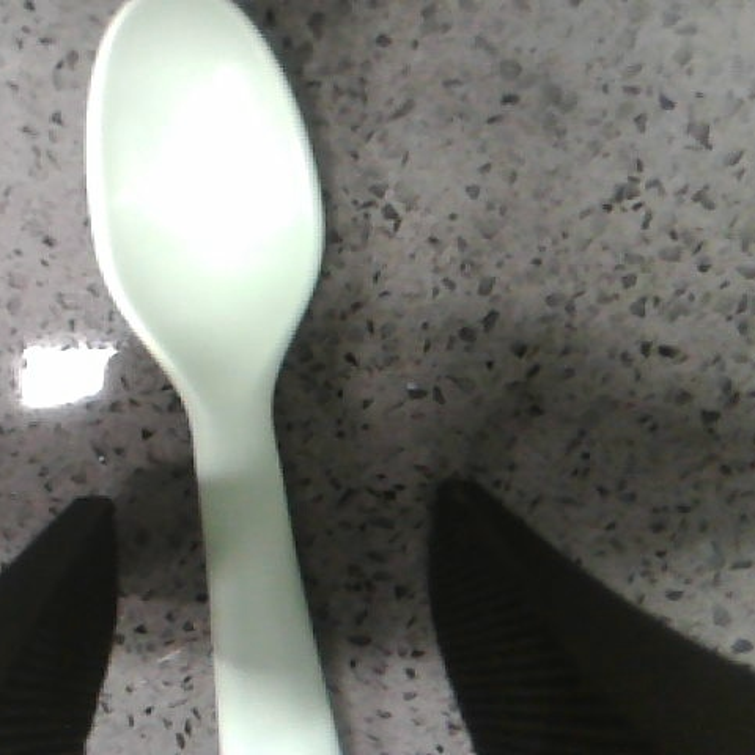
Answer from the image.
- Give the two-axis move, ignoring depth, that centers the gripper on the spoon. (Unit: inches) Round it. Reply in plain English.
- About 0 inches to the left and 2 inches up.
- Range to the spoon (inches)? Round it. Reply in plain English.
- Looks like 4 inches.
